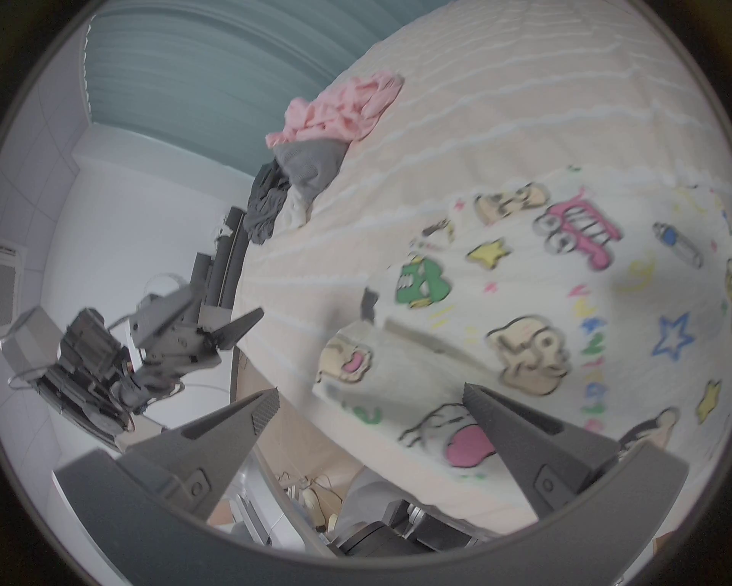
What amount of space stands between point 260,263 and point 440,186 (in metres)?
0.631

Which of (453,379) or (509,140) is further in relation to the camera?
(509,140)

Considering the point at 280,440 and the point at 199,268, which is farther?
the point at 199,268

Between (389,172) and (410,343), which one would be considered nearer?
(410,343)

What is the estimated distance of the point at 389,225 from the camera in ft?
0.755

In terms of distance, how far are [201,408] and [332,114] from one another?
10.143ft

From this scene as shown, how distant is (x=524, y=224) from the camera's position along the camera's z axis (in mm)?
88

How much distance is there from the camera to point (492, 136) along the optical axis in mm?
146

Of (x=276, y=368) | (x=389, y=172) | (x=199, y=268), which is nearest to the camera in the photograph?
(x=389, y=172)

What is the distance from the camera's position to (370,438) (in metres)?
0.185

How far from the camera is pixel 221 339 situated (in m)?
0.197

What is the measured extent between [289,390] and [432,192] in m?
0.379

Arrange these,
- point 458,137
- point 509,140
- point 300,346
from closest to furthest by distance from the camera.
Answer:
point 509,140
point 458,137
point 300,346

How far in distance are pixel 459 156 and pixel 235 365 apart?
2.964 m

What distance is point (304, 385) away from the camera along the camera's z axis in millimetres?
289

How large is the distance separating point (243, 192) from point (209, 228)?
0.592m

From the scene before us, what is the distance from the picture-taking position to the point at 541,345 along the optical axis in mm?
81

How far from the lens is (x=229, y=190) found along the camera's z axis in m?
1.878

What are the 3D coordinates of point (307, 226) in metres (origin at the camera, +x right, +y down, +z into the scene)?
(-0.124, -0.141, 0.396)

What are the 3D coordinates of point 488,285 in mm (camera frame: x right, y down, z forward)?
(74, -5, 107)

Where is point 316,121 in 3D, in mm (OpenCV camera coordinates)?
(-102, -356, 322)

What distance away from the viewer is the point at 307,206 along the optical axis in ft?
1.348

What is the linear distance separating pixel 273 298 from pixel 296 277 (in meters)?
0.124
